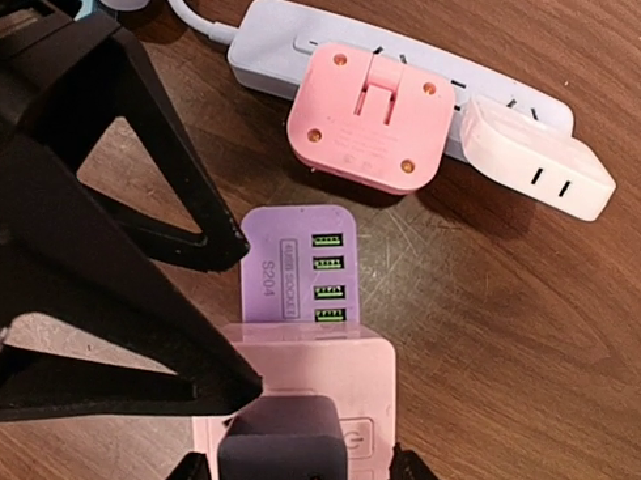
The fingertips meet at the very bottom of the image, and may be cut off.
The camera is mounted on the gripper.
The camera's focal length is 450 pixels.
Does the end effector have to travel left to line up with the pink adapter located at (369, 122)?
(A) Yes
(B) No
B
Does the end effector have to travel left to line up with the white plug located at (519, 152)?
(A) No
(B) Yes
A
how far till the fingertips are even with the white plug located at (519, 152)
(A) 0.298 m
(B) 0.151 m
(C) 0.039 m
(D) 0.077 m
D
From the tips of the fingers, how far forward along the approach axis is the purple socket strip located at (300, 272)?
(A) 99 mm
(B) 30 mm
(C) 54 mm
A
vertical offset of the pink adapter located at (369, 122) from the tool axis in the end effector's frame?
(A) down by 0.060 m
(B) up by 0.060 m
B
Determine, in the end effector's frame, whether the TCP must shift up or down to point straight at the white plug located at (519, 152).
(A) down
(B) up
B
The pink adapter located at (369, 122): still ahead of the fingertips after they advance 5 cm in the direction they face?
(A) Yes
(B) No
A
